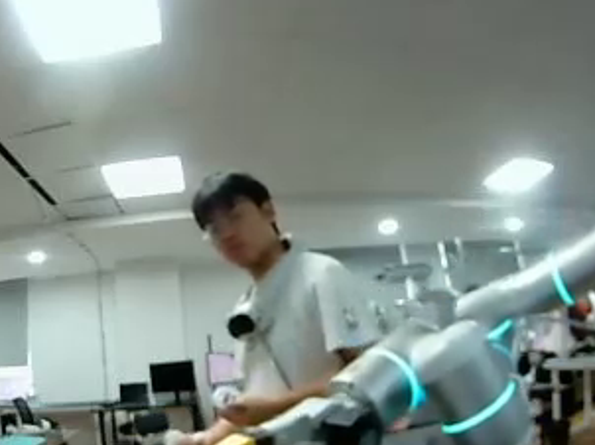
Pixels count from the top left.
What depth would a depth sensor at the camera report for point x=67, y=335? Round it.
Around 4.3 m
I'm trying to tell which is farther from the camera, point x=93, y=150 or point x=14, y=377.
Point x=14, y=377
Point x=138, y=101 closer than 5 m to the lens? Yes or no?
Yes
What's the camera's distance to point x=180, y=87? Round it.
Around 2.2 m
